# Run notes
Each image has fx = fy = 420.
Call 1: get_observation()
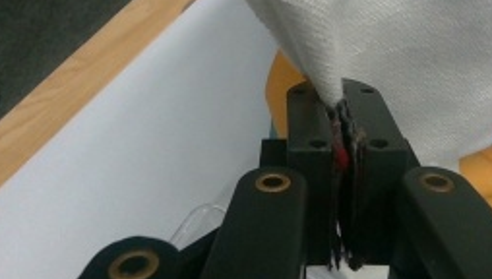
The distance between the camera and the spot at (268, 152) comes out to 93 mm.
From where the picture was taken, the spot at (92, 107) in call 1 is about 364 mm away.
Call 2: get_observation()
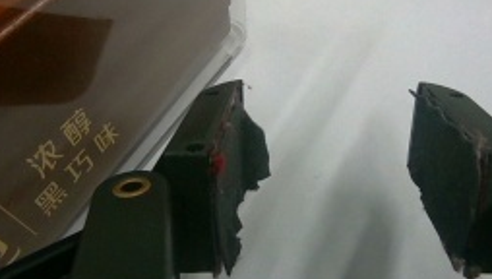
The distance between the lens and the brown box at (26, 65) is 78 mm.
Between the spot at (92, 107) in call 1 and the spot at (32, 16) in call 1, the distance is 1328 mm.
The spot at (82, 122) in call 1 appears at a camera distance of 358 mm.
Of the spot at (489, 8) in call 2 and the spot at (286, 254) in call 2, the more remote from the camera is the spot at (489, 8) in call 2.
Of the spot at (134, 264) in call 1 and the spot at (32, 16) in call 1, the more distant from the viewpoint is the spot at (32, 16) in call 1.
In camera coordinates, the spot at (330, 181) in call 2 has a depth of 123 mm.
